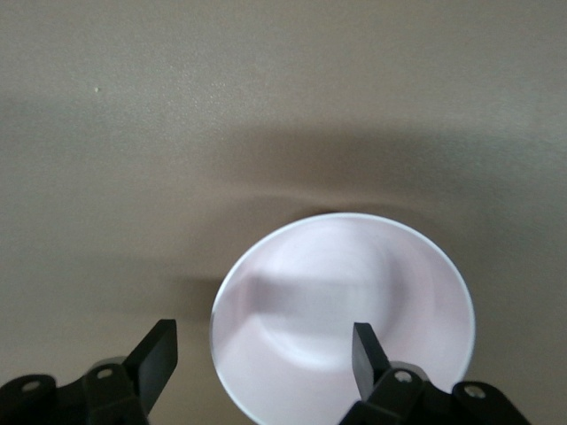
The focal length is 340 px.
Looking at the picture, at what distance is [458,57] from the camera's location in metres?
0.163

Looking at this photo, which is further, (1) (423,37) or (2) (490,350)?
(2) (490,350)

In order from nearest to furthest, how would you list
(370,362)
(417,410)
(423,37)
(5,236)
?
(417,410)
(370,362)
(423,37)
(5,236)

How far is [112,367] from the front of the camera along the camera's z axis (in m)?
0.111

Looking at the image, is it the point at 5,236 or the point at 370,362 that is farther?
the point at 5,236

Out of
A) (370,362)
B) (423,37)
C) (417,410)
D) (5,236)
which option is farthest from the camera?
(5,236)

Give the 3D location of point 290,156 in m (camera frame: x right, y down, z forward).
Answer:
(0.002, -0.030, 0.173)

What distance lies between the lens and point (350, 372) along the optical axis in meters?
0.190

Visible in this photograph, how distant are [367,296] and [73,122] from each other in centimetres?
17.6

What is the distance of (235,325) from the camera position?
174 mm

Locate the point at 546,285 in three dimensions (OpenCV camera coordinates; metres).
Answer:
(0.142, 0.038, 0.186)

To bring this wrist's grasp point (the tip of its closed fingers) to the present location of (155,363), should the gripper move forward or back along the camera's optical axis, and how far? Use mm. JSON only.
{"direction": "back", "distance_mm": 34}

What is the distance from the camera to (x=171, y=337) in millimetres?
147

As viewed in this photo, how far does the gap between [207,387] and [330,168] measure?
14.5cm

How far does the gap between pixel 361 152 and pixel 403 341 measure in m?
0.102

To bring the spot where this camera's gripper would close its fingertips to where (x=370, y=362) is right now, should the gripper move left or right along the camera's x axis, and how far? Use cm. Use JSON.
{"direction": "right", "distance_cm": 4.0}

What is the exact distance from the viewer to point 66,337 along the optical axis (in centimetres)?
19.5

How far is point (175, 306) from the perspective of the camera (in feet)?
0.626

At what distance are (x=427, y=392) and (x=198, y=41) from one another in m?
0.172

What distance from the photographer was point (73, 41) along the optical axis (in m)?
0.163

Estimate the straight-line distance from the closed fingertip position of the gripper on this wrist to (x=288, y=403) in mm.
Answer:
34

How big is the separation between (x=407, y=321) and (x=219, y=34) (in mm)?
175

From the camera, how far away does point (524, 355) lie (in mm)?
195

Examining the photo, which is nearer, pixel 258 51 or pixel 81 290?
pixel 258 51

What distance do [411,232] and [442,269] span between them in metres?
0.026

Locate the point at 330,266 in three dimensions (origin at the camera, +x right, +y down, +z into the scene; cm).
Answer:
(2.3, 2.7, 18.4)

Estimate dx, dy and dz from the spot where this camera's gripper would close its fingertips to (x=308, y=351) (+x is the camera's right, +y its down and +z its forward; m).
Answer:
(0.023, 0.014, 0.029)
